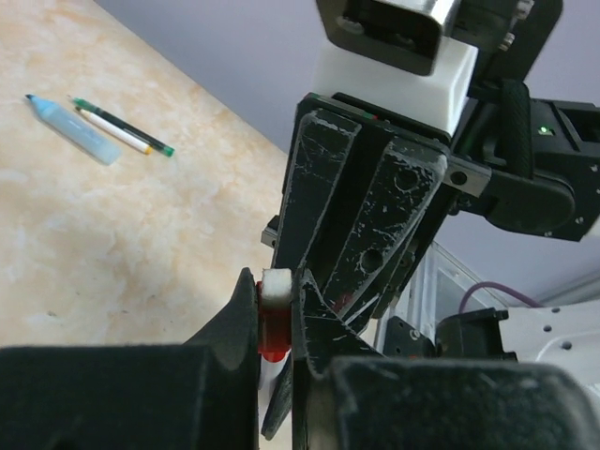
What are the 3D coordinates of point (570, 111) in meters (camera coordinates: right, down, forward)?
(0.156, -0.066, 0.241)

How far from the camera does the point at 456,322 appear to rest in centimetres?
39.8

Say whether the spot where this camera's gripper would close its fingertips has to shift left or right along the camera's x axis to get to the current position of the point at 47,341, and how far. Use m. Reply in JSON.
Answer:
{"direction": "left", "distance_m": 0.183}

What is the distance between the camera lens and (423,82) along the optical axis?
148 mm

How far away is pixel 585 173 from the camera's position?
0.212 m

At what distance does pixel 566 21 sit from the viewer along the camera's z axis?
47.2cm

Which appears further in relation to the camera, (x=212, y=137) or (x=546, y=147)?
(x=212, y=137)

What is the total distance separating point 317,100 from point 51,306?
0.912 feet

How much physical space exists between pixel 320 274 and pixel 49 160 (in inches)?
13.06

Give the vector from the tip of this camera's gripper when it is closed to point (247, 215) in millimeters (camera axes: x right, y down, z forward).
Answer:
(-56, -31, 340)

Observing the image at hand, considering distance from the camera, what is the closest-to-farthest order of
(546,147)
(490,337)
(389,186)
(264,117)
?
(389,186)
(546,147)
(490,337)
(264,117)

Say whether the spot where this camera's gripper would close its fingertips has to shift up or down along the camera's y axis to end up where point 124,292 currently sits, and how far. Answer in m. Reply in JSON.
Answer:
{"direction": "down", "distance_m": 0.041}

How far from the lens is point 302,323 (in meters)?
0.095

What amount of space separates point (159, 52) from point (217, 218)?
0.301 m

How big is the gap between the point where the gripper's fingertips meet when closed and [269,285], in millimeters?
26

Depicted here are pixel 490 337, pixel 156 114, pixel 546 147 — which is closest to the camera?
pixel 546 147

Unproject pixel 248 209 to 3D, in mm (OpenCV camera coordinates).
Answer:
(-64, -19, 496)

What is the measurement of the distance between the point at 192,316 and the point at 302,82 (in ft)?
1.255

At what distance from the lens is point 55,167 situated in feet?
1.222

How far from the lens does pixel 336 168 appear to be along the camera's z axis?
152mm

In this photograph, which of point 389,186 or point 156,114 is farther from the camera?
point 156,114

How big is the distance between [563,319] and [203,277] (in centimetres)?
32.6

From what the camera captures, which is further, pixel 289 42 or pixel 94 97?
pixel 289 42

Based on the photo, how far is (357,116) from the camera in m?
0.152

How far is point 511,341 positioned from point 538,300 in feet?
1.390

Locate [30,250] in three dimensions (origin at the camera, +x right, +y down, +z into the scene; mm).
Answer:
(-223, 21, 320)

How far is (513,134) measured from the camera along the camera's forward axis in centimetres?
20.8
